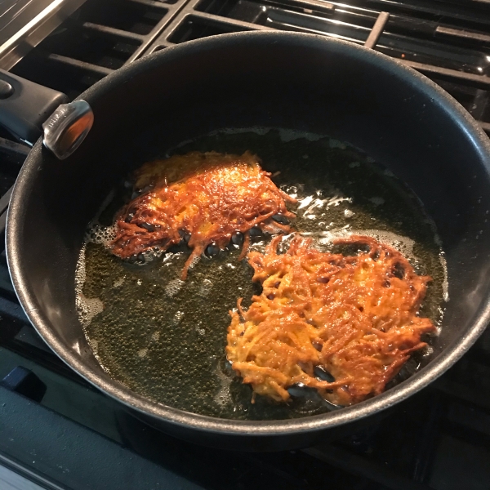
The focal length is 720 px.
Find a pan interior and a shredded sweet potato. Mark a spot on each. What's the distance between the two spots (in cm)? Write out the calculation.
Pan interior: at (196, 311), depth: about 39.6 cm
Shredded sweet potato: at (329, 319), depth: about 37.6 cm
Gap across the image: about 7.1 cm
Depth gap = 39.6 - 37.6 = 2.0 cm
Straight-line distance = sqrt(gap across the image^2 + depth gap^2) = sqrt(7.1^2 + 2.0^2) = 7.4 cm
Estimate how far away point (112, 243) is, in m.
0.422
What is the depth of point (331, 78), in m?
0.426
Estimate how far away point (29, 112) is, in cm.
35.8
